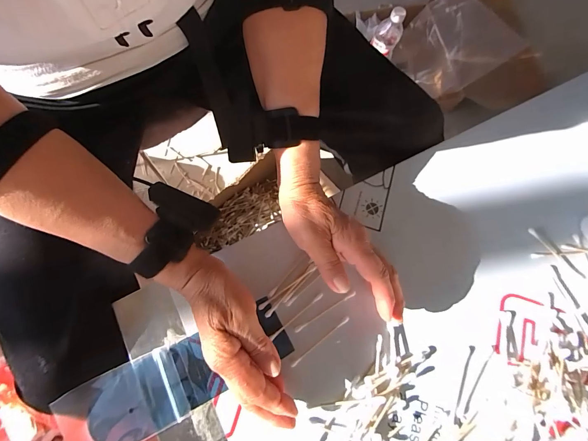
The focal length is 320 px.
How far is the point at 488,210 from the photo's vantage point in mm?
382

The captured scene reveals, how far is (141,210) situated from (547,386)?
1.308ft

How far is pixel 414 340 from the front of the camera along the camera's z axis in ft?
1.125

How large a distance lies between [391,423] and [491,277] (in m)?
0.180

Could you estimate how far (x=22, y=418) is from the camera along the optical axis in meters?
0.578

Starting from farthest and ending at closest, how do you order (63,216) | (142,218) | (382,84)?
(382,84) → (142,218) → (63,216)

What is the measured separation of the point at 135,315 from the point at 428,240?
0.320m

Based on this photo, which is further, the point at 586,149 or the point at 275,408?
the point at 586,149

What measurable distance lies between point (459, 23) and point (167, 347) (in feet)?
3.378

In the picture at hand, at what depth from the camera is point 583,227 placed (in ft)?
1.240

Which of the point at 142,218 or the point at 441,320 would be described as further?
the point at 441,320

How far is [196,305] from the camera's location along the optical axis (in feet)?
0.879

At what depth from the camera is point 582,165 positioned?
40.6 cm

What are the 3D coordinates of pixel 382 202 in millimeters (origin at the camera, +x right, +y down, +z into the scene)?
(99, -23, 373)

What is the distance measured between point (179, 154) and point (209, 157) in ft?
0.261

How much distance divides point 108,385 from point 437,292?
33.9cm

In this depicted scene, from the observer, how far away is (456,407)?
1.090 ft

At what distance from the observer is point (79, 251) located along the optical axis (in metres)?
0.304

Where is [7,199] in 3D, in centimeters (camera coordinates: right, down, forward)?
(-19.4, -1.5, 20.3)

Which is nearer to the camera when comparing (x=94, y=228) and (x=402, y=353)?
(x=94, y=228)

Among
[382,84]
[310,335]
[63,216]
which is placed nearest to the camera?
[63,216]

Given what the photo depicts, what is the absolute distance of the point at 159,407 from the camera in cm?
30.5

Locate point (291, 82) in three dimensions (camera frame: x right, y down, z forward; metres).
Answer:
(-0.003, -0.124, 0.278)
